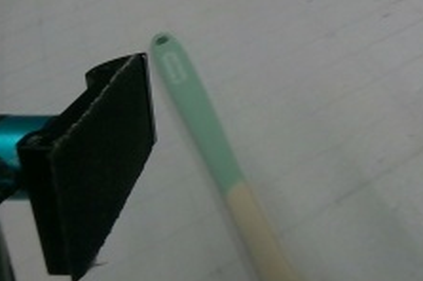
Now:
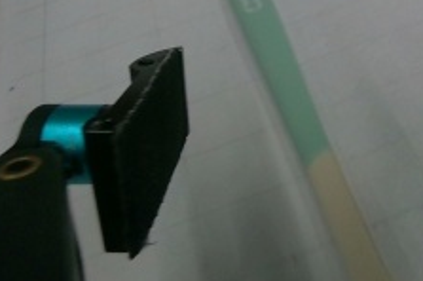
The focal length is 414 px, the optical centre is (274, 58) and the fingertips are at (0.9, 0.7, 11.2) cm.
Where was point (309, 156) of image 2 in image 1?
[228, 189]
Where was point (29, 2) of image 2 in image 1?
out of view
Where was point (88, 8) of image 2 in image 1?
[40, 98]
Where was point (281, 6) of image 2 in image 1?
[203, 75]
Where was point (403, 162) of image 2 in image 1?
[302, 182]
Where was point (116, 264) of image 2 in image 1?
out of view
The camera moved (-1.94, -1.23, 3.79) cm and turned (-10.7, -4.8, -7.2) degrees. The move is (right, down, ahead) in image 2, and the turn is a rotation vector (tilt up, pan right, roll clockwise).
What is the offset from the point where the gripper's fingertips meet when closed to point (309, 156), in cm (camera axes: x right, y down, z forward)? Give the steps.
Same point in image 1: (228, 189)
Lens distortion: small
Corrected for the turn = (228, 189) rotated by (10.7, 4.8, 7.2) degrees = (253, 103)
Shift in x = 253 - 309 = -56 px
Pixels from centre = 253 - 274 = -21 px
Depth = (focal length * move right - pixels from centre * move ahead) / shift = (414 * (-1.94) - (-21) * 3.79) / (-56) = (-803.16 - (-79.59)) / (-56) = -723.57 / (-56) = 12.9 cm
Right of the camera = (x - centre x) * depth / focal length = (309 - 274) * 12.9 / 414 = 1.1 cm
Down from the camera = (y - centre y) * depth / focal length = (156 - 58) * 12.9 / 414 = 3.1 cm
From the fingertips = (right, down, depth) - fingertips = (1.1, 3.1, 12.9) - (0.9, 0.7, 11.2) = (0.2, 2.4, 1.7) cm
Would the fingertips close on that exact spot? no
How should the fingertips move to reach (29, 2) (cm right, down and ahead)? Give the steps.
Same point in image 1: out of view, so can't triangulate
Depth by eye ~ 19.0 cm
Right of the camera ~ -11.4 cm
Down from the camera ~ -2.6 cm
From the fingertips = (right, down, depth) - fingertips = (-11.4, -2.6, 19.0) - (0.9, 0.7, 11.2) = (-12.3, -3.3, 7.8) cm
Would the fingertips close on that exact spot? no
